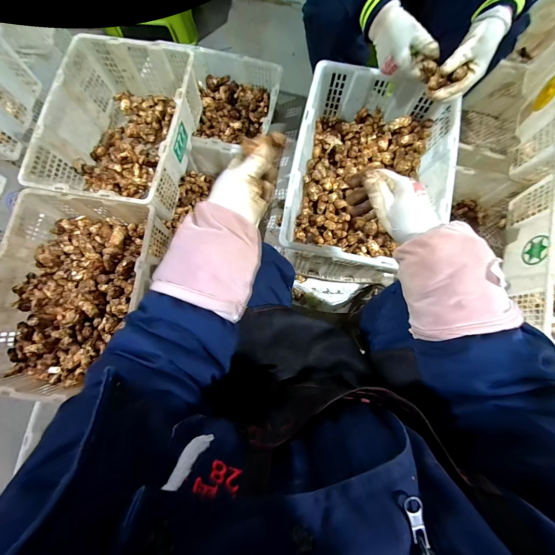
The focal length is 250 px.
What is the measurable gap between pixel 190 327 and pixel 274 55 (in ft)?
4.451

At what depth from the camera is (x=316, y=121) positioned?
70.9 cm

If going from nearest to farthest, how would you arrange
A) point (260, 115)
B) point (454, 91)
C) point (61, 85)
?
point (454, 91), point (61, 85), point (260, 115)

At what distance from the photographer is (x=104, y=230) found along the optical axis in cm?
66.5

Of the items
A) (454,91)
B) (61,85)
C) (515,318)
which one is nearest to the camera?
(515,318)

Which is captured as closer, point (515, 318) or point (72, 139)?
point (515, 318)

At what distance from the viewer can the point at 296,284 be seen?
894mm

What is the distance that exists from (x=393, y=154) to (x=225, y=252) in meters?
0.620

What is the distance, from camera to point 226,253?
302mm

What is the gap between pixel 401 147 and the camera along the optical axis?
0.665 metres

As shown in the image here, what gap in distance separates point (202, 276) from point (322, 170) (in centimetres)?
53.9

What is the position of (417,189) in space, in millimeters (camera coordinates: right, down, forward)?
(183, -116, 322)

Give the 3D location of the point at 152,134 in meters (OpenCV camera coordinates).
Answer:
(-0.400, -0.458, 0.787)

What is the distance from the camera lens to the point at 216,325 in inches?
12.10

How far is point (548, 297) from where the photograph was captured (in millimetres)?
574

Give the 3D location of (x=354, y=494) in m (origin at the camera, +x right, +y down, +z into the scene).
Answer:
(0.043, 0.120, 0.136)

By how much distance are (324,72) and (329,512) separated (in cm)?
79.4

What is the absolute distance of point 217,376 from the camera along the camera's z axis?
308 mm

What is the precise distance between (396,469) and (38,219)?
3.167 ft

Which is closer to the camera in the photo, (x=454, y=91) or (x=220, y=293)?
(x=220, y=293)

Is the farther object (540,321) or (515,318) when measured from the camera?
(540,321)

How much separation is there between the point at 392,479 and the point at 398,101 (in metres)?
0.806

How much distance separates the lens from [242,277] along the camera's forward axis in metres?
0.318
